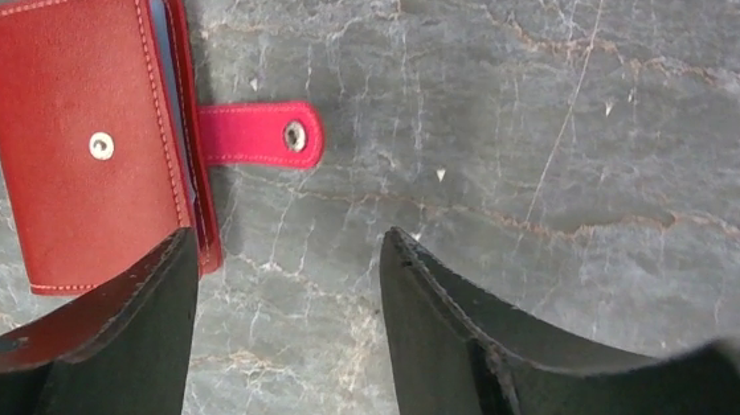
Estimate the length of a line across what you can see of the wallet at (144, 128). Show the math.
Actual span ≈ 9.6 cm
Edge pixels: (1, 162), (256, 103)
Span in pixels = √((256 - 1)² + (162 - 103)²) = 262 px
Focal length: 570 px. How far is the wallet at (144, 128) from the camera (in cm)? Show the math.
Distance = focal length × actual span / span in pixels = 570 × 9.6 / 262 = 20.9 cm
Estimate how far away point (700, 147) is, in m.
0.182
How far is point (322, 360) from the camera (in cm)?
21.8
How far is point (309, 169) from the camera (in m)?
0.206
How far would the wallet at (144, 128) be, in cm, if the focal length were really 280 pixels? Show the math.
Distance = focal length × actual span / span in pixels = 280 × 9.6 / 262 = 10.3 cm
